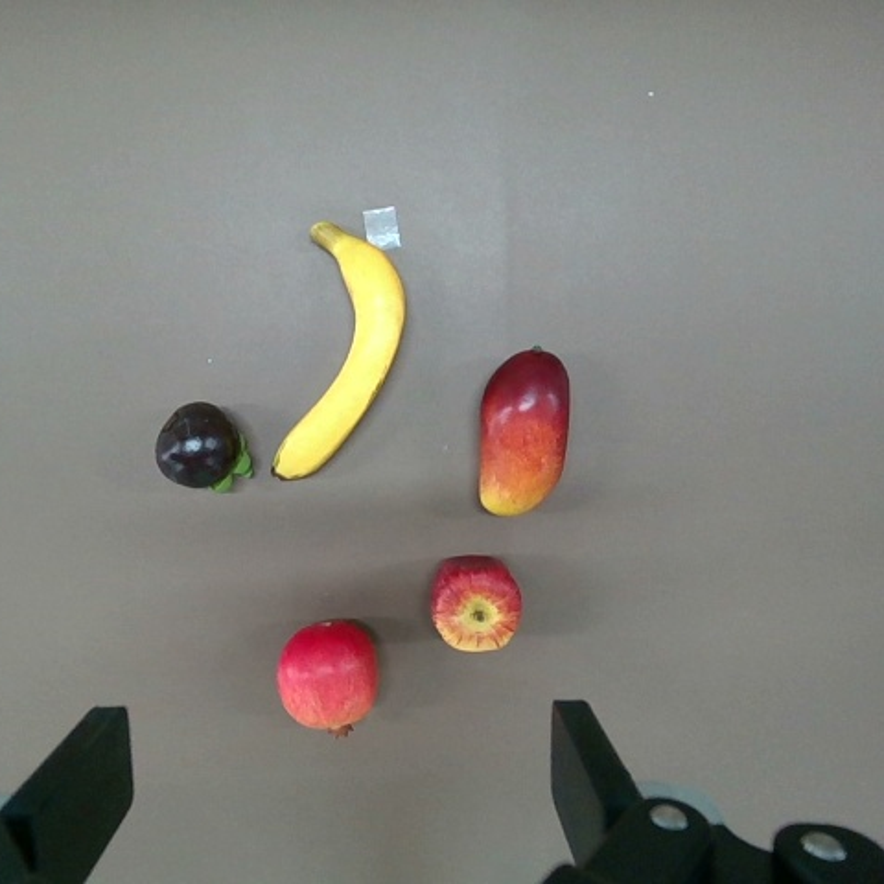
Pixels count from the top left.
Prompt: Which way does the pomegranate slide in the picture if it's pulled away from the fruit group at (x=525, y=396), right or left?
Response: left

Prompt: Suppose the banana is centered in the frame; which way should the camera turn to center the fruit group instead, left or right?
Response: right

Prompt: Calling sorted(objects, key=lambda o: o.y) on pixel coordinates with y pointing down, which is first, the banana or the pomegranate?
Response: the banana

